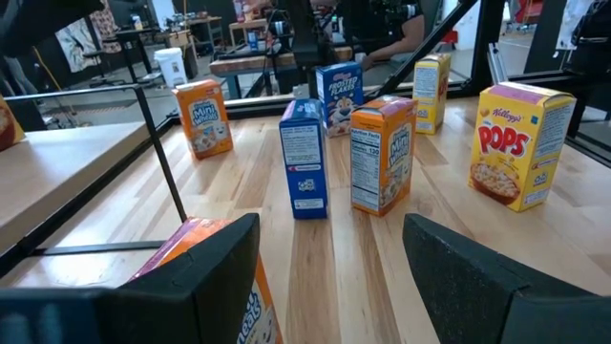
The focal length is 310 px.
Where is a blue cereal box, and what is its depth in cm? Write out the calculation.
Location: (338, 76)
Opposite edges: (337, 64), (347, 132)
Apparent size = √((347 - 337)² + (132 - 64)²) = 69 px
Real size ≈ 12.5 cm
Distance = focal length · real size / apparent size = 310 · 12.5 / 69 = 56.2 cm
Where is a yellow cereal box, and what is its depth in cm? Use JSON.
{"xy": [525, 113], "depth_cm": 30.0}
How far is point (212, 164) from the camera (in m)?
0.536
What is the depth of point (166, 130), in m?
0.725
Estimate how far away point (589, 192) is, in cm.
35.7
